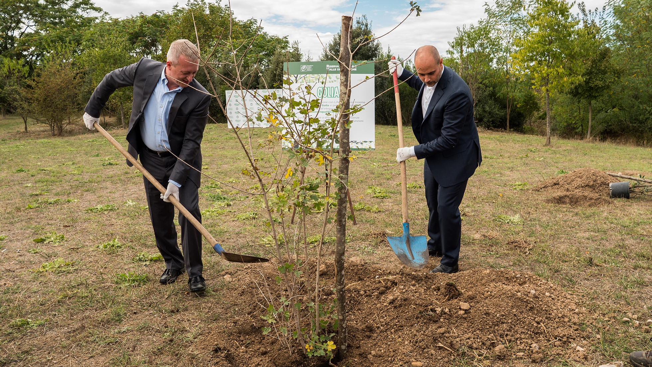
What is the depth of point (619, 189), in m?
6.602
